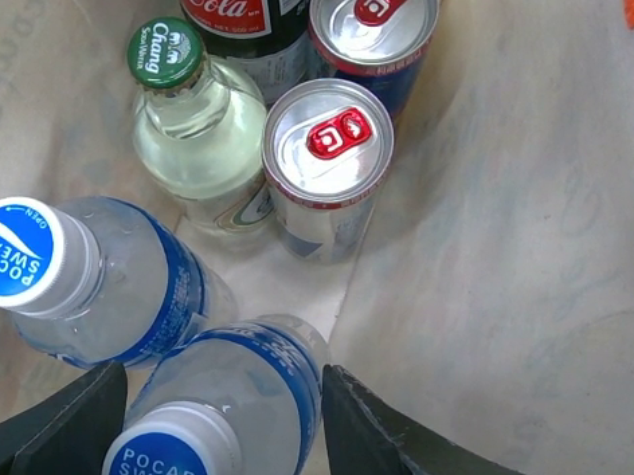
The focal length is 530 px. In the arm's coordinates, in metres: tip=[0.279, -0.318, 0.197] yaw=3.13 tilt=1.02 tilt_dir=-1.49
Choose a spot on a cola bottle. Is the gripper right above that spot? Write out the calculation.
Cola bottle: pixel (247, 8)
Going straight down, the gripper lands at: (226, 375)
Gap right in the picture ≈ 0.001 m
Gap up in the picture ≈ 0.143 m
Picture right, in the arm's axes = (cos(yaw), sin(yaw)) = (cos(3.13), sin(3.13)) = (-1.000, 0.012)
Picture up, in the arm's axes = (-sin(yaw), cos(yaw)) = (-0.012, -1.000)
Move = gap right * picture right + gap up * picture up = 0.001 * (-1.000, 0.012) + 0.143 * (-0.012, -1.000) = (-0.003, -0.143) m
Goal = tip + move = (0.279, -0.318) + (-0.003, -0.143) = (0.276, -0.461) m
Distance to move = sqrt((-0.003)^2 + (-0.143)^2) = 0.143 m
Lined up (within 0.02 m)? 0.143 >= 0.02, so no
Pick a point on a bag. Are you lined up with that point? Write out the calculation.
Bag: pixel (494, 303)
Going straight down, the gripper lands at: (226, 375)
Gap right in the picture ≈ 0.090 m
Gap up in the picture ≈ 0.026 m
Picture right, in the arm's axes = (cos(yaw), sin(yaw)) = (cos(3.13), sin(3.13)) = (-1.000, 0.012)
Picture up, in the arm's axes = (-sin(yaw), cos(yaw)) = (-0.012, -1.000)
Move = gap right * picture right + gap up * picture up = 0.090 * (-1.000, 0.012) + 0.026 * (-0.012, -1.000) = (-0.090, -0.025) m
Goal = tip + move = (0.279, -0.318) + (-0.090, -0.025) = (0.189, -0.343) m
Distance to move = sqrt((-0.090)^2 + (-0.025)^2) = 0.093 m
Lined up (within 0.02 m)? 0.093 >= 0.02, so no
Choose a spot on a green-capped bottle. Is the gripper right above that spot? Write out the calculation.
Green-capped bottle: pixel (199, 106)
Going straight down, the gripper lands at: (226, 375)
Gap right in the picture ≈ -0.016 m
Gap up in the picture ≈ 0.100 m
Picture right, in the arm's axes = (cos(yaw), sin(yaw)) = (cos(3.13), sin(3.13)) = (-1.000, 0.012)
Picture up, in the arm's axes = (-sin(yaw), cos(yaw)) = (-0.012, -1.000)
Move = gap right * picture right + gap up * picture up = -0.016 * (-1.000, 0.012) + 0.100 * (-0.012, -1.000) = (0.015, -0.100) m
Goal = tip + move = (0.279, -0.318) + (0.015, -0.100) = (0.294, -0.418) m
Distance to move = sqrt(0.015^2 + (-0.100)^2) = 0.101 m
Lined up (within 0.02 m)? 0.101 >= 0.02, so no
